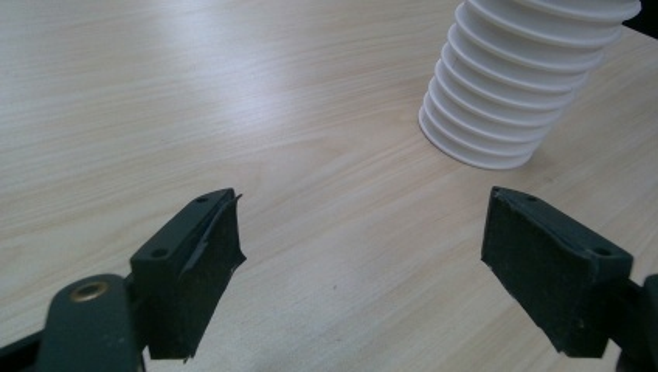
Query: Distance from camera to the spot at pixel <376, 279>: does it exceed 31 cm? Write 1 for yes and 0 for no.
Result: 0
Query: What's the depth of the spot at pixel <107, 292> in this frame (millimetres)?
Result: approx. 61 mm
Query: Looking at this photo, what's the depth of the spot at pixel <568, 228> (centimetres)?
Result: approx. 7.3 cm
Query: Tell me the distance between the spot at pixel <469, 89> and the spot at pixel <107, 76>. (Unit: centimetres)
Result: approx. 26.1 cm
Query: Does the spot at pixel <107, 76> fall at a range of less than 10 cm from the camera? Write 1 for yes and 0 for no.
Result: 0
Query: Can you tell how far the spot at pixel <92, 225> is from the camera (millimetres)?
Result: approx. 172 mm
